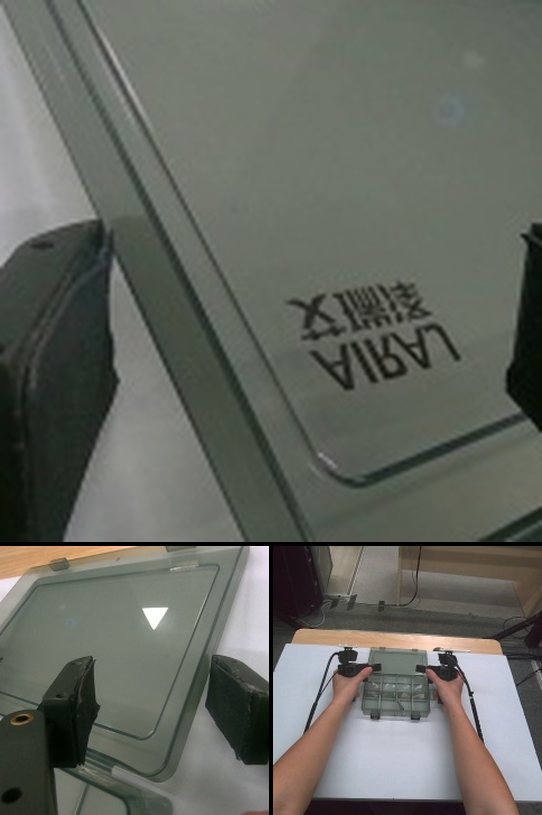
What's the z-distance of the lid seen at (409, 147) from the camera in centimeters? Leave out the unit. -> 16.5
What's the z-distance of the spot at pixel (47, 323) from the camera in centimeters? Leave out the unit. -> 6.8
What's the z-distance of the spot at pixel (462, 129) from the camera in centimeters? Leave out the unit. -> 17.8
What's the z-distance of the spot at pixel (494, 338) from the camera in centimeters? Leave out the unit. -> 14.3
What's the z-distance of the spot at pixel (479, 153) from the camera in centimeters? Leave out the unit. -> 17.7
